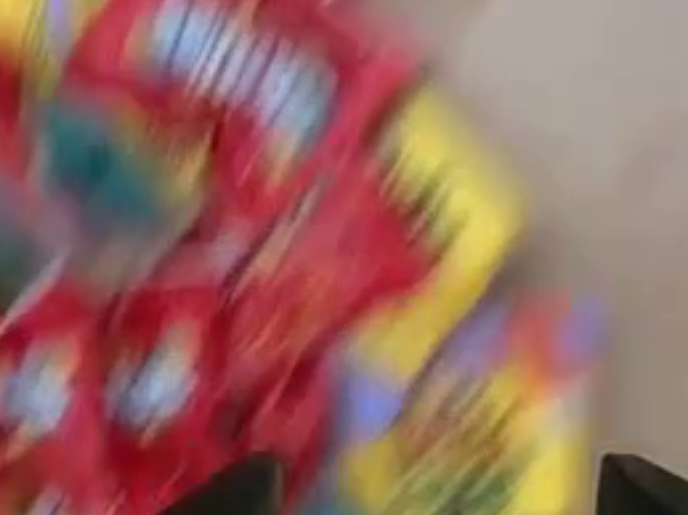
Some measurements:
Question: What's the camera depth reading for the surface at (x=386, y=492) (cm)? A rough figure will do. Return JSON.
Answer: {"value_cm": 24}

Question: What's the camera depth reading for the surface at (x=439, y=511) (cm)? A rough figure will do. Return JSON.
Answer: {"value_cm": 23}

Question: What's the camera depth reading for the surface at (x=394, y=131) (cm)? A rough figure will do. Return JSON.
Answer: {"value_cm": 24}

